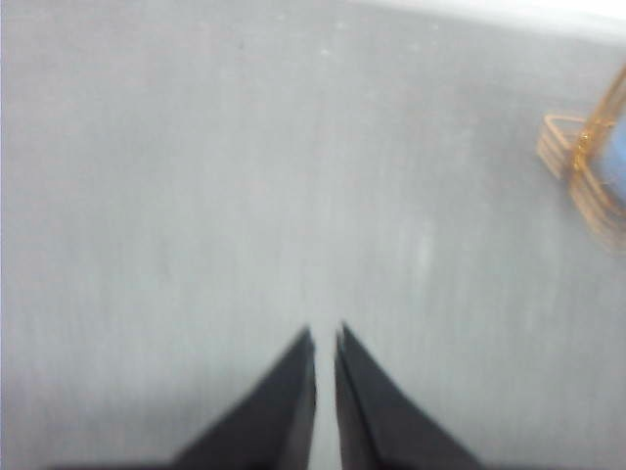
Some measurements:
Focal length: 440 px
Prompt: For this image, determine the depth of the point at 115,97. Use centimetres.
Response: 36.0 centimetres

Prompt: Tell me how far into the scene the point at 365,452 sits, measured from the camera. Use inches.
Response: 2.9 inches

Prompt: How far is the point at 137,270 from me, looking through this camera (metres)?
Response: 0.236 metres

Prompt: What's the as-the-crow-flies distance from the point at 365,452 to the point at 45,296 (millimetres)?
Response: 200 millimetres

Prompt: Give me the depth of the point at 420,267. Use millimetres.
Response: 273 millimetres

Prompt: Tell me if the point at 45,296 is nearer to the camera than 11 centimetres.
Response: no

